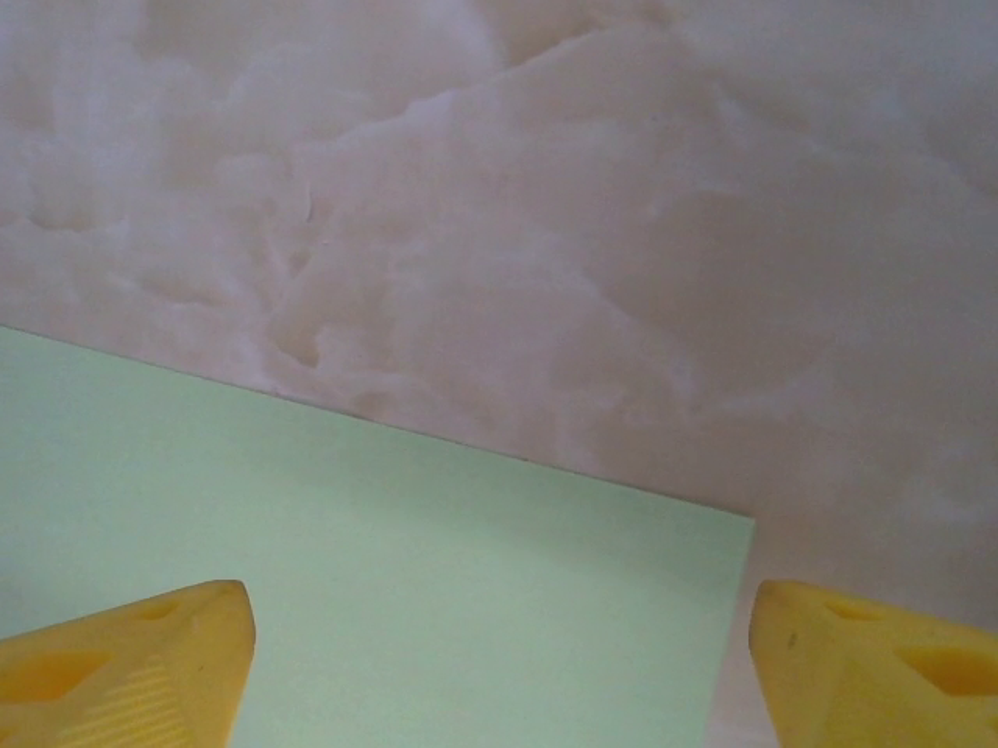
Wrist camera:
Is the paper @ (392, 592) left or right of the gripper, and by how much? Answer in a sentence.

The off-center distance of the paper @ (392, 592) from the gripper centerline is 0.9 inches to the left.

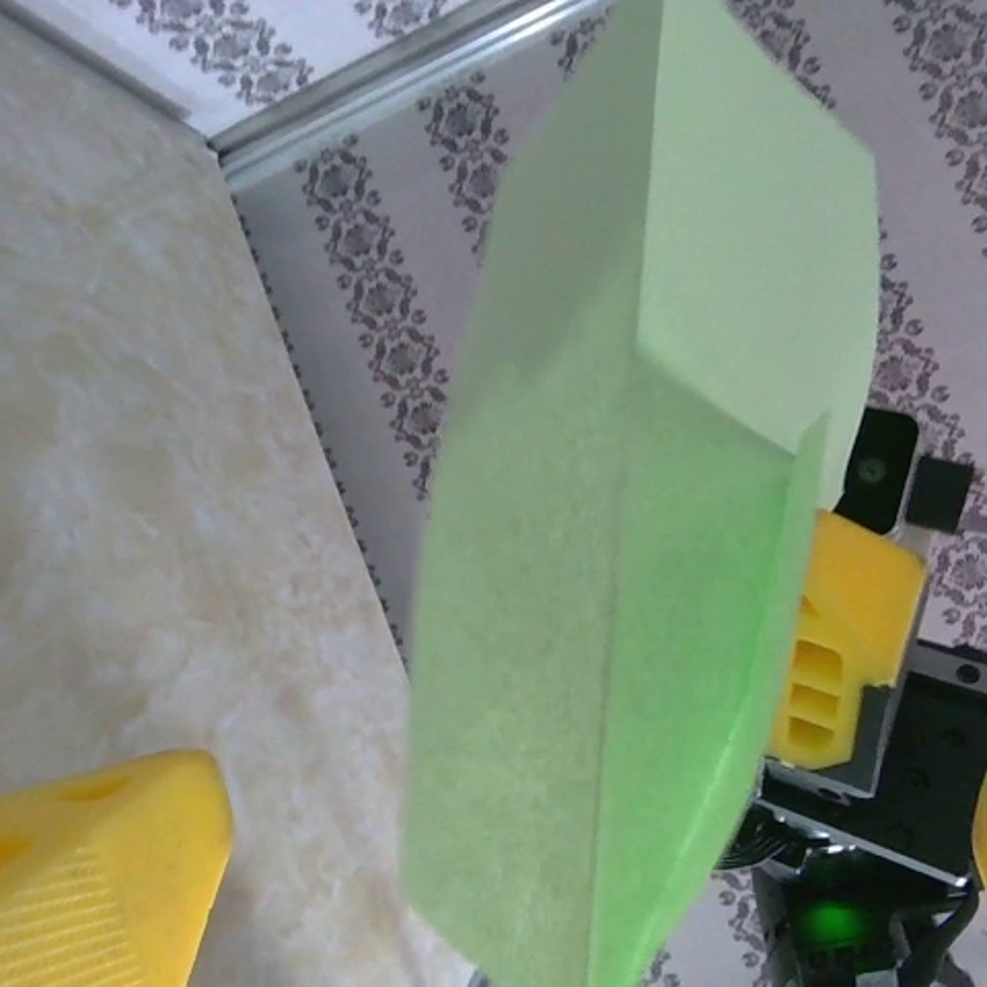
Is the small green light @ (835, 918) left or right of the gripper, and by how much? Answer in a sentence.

The off-center distance of the small green light @ (835, 918) from the gripper centerline is 3.4 inches to the right.

